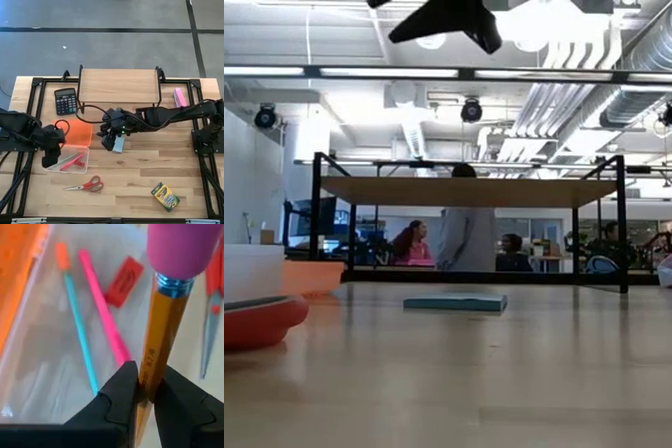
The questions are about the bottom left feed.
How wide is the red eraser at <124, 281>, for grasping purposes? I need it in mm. 21mm
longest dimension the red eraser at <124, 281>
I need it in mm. 51mm
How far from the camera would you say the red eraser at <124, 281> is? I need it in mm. 257mm
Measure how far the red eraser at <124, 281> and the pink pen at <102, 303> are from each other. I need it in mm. 31mm
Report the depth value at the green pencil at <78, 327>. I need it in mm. 255mm
